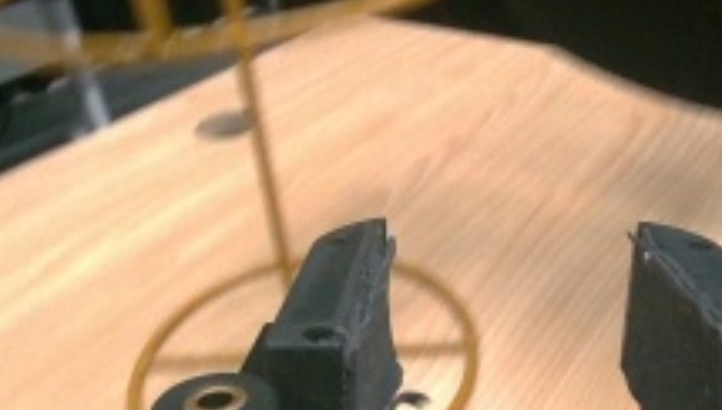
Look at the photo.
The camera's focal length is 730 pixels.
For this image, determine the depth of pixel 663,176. 44.7 cm
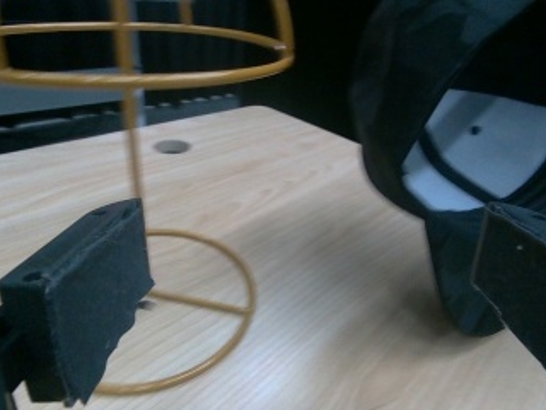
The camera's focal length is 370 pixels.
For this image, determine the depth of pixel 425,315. 29.2 cm
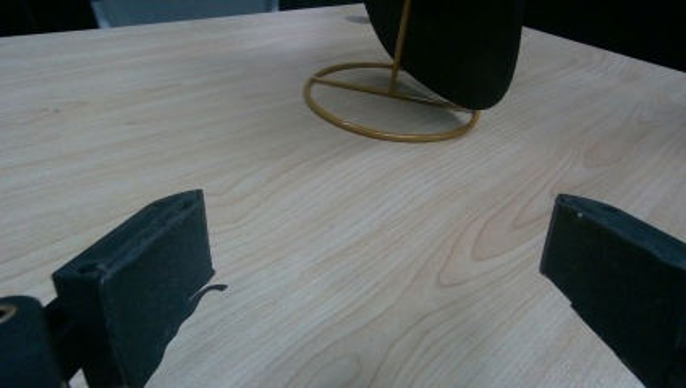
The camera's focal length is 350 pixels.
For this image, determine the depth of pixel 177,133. 25.0 cm
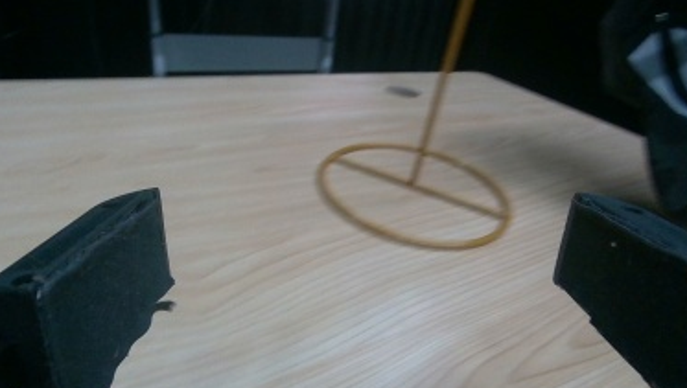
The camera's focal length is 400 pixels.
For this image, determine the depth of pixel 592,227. 8.1 cm
